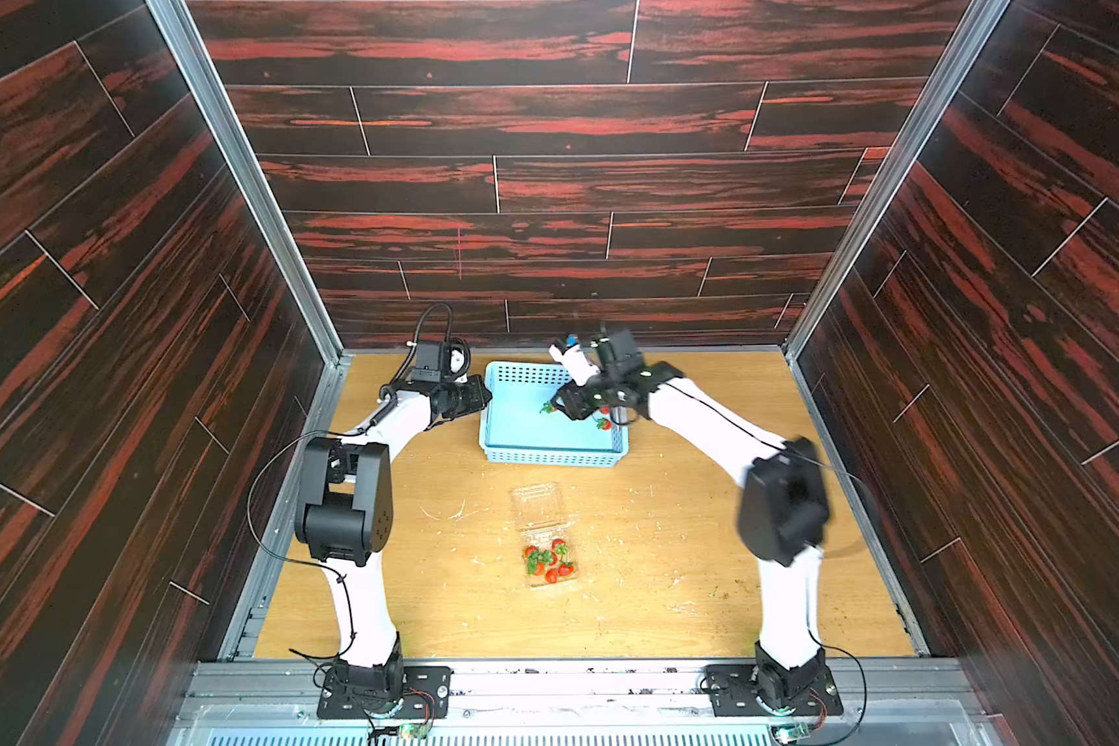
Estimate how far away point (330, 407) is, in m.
1.145
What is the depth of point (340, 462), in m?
0.571
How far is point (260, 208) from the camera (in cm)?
92.7
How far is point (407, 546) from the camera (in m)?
0.910
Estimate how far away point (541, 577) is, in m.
0.865
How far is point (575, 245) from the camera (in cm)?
100.7
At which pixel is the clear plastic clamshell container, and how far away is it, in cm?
(552, 557), 87.6 cm
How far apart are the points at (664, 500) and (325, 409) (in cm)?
80.7
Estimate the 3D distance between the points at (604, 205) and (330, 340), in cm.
74.2
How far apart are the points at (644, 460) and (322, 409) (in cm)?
77.0
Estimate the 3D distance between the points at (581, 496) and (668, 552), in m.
0.196
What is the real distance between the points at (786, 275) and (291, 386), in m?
1.149
